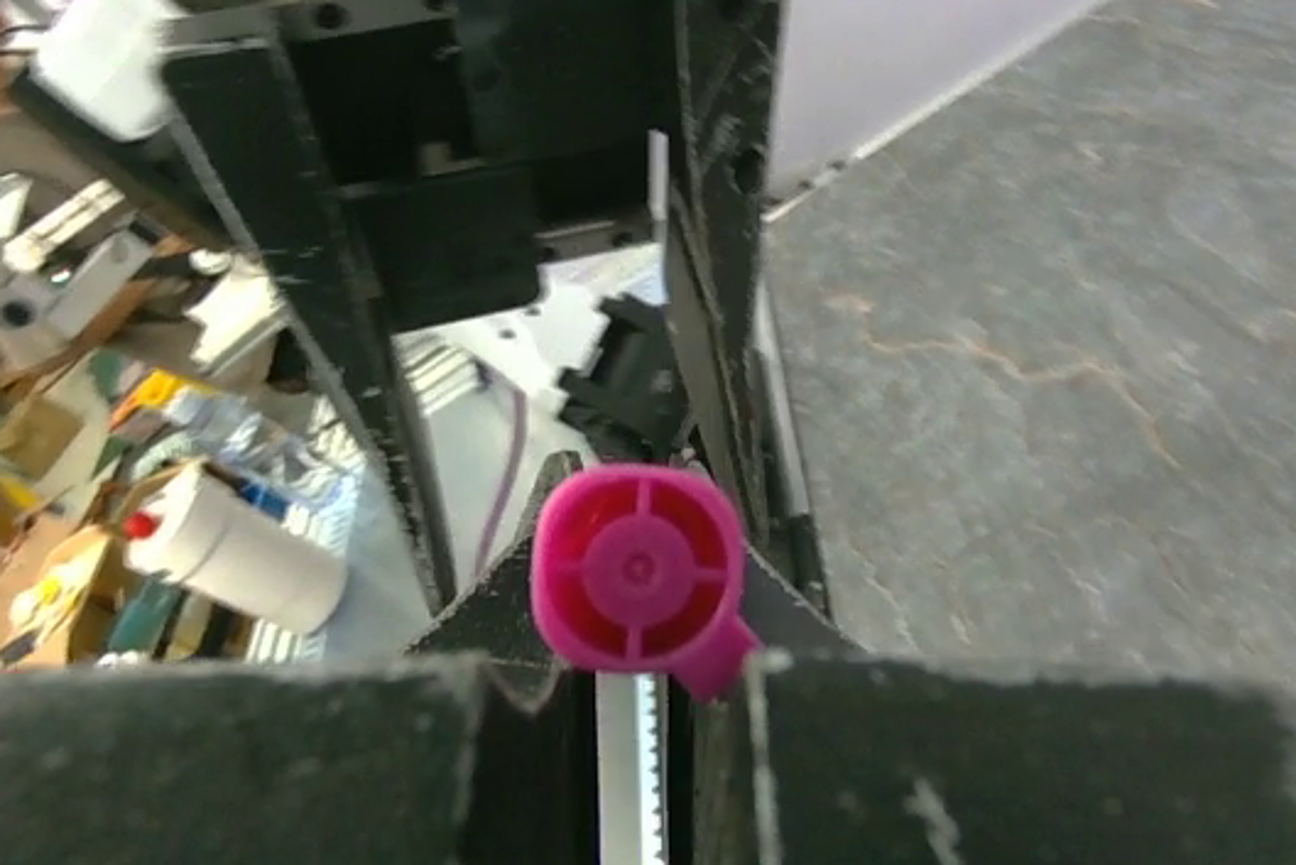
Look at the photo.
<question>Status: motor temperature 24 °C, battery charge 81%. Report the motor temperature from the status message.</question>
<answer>The motor temperature is 24 °C.</answer>
<question>Determine whether the pink cap at (640,569) is wider than 3 centimeters.</question>
<answer>No.</answer>
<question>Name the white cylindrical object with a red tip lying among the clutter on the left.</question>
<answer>A white plastic bottle or container</answer>
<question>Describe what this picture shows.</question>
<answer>A bright pink plastic piece with a round hub and four spokes sits between dark gripper parts, with a cluttered area on the left and a grey, veined surface on the right.</answer>
